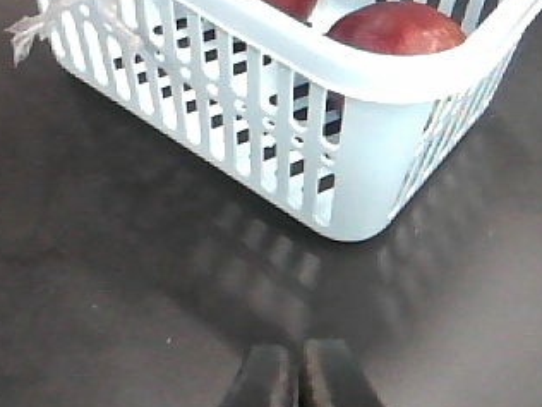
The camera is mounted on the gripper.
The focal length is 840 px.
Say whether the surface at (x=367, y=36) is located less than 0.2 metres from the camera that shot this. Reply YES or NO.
NO

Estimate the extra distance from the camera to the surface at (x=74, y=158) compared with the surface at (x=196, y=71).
Approximately 0.070 metres

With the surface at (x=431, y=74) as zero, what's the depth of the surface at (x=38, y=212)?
Approximately 0.132 metres

